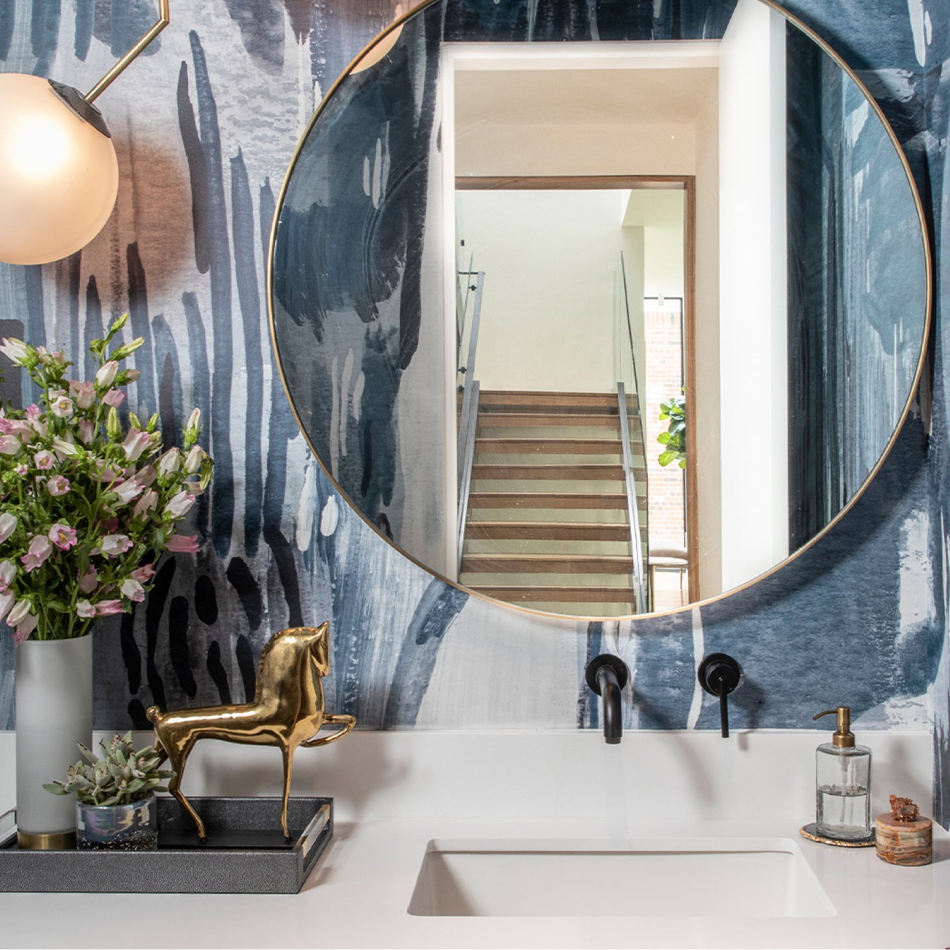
Judging by the image, how wide do you think the brass horse figurine is? Tell me briefly. -> Probably around 0.23 m.
Tell me how wide the white ceramic vase is. Tell me briefly. -> Probably around 0.09 m.
Would the glass soap dispenser go between two walls 0.13 m apart? Answer yes or no. -> yes
longest dimension the undermount white sink
Tell me briefly. -> Probably 0.49 m.
Say how far the small glass pot seen at (118, 826) is from the brass horse figurine seen at (261, 716). Tell me briefly. -> 0.20 m or so.
